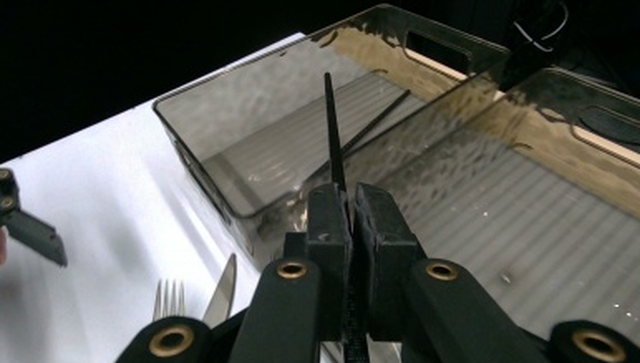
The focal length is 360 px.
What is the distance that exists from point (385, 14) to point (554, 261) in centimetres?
28.4

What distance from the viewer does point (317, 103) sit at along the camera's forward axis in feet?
1.30

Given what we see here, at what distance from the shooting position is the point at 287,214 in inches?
8.72

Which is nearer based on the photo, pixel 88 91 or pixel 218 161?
pixel 218 161

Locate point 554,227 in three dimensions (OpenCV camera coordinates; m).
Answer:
(0.173, 0.034, 0.269)

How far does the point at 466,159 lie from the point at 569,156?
0.299 feet

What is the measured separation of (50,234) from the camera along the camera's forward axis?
0.21m

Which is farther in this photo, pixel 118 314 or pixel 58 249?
pixel 118 314

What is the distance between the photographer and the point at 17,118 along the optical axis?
20.74 inches

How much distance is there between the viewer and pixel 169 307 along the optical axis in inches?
9.97

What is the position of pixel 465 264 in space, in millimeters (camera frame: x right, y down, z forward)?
(102, 59, 256)

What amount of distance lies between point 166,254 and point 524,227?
27.7 cm

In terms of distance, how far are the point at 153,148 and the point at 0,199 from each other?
0.550 ft

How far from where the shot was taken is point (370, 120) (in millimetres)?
371

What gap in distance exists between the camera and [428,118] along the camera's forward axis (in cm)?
26.9

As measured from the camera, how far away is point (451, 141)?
0.808 feet

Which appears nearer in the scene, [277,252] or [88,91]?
[277,252]
